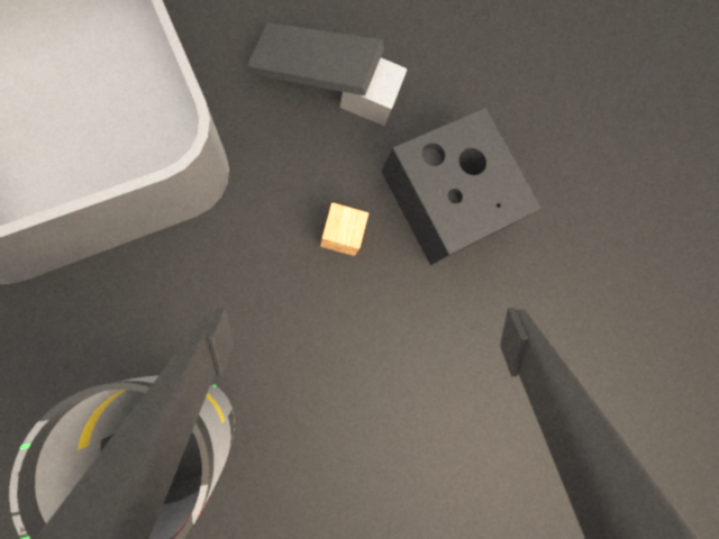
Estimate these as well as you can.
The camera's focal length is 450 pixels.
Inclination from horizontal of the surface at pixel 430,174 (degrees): 0°
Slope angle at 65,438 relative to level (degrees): 89°
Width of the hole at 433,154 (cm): 2.0 cm
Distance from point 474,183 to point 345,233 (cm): 11.5 cm
